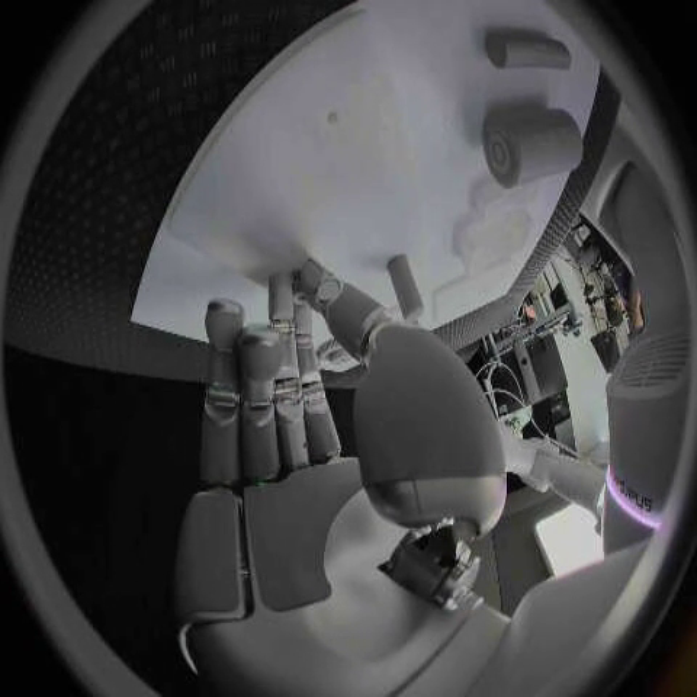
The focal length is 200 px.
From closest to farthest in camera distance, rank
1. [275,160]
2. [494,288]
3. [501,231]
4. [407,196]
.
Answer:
[275,160] < [407,196] < [501,231] < [494,288]

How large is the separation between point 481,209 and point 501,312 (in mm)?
444

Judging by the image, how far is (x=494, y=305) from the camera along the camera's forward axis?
1.153ft

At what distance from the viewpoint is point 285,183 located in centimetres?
7.3

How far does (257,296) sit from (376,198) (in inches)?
4.08

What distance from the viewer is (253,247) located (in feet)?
0.311

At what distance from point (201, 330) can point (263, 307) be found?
0.070m

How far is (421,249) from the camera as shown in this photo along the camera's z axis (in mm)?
146

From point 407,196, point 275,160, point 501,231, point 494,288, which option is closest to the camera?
point 275,160

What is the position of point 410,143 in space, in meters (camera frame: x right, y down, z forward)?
(0.033, -0.082, 0.074)

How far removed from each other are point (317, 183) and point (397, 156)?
4.2 centimetres

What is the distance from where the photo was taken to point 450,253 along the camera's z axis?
6.33 inches

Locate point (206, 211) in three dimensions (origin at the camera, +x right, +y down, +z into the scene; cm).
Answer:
(-6.2, -5.0, 6.8)

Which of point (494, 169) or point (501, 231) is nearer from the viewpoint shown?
point (494, 169)

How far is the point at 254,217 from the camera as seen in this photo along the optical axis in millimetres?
81

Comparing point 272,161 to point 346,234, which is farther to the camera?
point 346,234

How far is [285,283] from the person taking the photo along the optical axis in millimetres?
118

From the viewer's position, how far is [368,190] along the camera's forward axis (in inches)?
3.45

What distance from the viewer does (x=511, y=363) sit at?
1058 mm

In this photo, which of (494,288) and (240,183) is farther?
(494,288)

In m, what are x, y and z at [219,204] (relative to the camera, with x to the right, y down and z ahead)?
(-0.055, -0.052, 0.068)

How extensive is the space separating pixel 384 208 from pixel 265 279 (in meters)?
0.082

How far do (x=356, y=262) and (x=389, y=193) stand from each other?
0.152 feet
